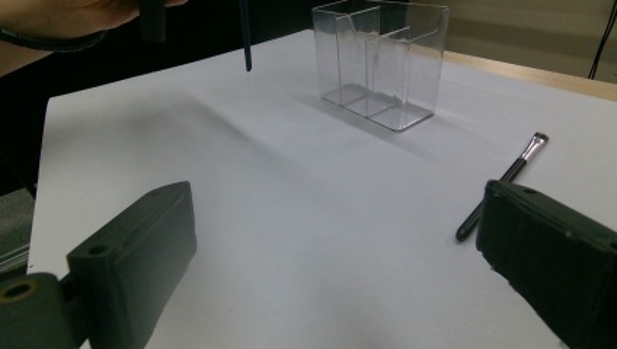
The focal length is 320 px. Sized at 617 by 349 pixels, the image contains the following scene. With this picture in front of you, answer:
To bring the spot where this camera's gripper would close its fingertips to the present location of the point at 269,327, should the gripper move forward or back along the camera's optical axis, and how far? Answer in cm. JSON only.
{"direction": "forward", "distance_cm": 5.1}

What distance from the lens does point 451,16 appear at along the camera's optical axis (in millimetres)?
1458

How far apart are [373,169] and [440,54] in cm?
12.4

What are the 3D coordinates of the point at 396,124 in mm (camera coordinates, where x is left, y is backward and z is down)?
(-84, -299, -47)

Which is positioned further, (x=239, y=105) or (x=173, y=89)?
(x=173, y=89)

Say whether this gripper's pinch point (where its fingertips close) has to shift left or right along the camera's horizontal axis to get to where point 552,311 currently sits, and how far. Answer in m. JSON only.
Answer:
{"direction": "right", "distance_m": 0.042}

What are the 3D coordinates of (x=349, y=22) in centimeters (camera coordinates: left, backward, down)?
(-3.8, -28.7, -13.8)

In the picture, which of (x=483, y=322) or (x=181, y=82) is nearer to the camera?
(x=483, y=322)

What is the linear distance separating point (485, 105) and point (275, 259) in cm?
27.2

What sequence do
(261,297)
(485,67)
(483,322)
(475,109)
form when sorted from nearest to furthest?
(483,322)
(261,297)
(475,109)
(485,67)

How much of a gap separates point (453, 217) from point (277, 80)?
12.66 inches

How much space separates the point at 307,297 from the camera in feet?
0.575

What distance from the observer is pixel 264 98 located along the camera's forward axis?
0.405 m

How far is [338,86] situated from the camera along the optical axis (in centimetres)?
34.4

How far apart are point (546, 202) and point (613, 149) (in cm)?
25.9

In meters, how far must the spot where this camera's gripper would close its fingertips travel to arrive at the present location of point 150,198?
0.060

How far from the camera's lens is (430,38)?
0.265 m

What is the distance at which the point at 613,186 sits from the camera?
0.216 meters

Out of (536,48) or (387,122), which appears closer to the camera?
(387,122)

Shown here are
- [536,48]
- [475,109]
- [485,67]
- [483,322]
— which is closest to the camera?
[483,322]

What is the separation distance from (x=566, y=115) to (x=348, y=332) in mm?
295

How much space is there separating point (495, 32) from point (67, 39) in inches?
60.66

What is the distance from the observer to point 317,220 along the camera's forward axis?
0.222 metres

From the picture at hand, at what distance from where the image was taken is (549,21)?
1182 millimetres

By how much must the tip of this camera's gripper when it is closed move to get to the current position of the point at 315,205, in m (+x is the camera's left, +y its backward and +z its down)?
(0.004, -0.122, 0.017)

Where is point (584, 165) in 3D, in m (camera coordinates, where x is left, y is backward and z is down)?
(-0.209, -0.237, -0.007)

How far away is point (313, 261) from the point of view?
19.4 cm
